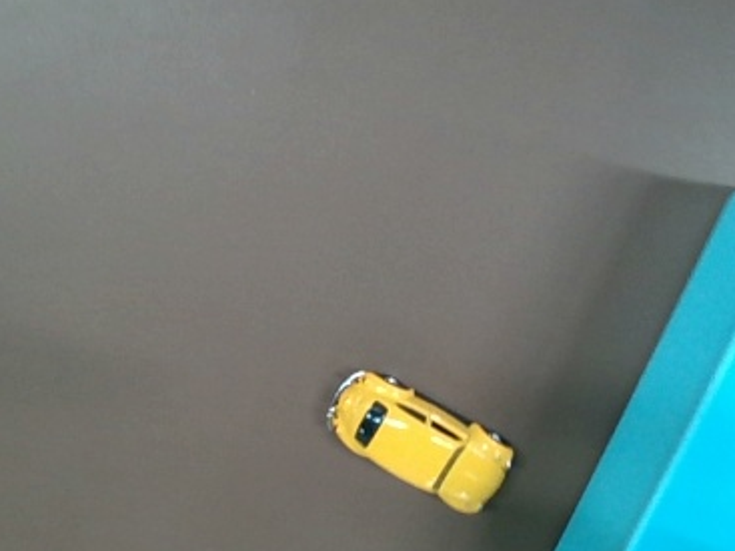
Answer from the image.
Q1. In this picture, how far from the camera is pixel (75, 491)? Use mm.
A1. 463 mm

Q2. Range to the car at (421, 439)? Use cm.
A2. 42 cm

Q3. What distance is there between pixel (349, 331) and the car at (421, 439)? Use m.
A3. 0.07 m

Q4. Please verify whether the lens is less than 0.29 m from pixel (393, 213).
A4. No

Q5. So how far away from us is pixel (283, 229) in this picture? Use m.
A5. 0.44 m

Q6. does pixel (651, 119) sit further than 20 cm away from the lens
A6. Yes

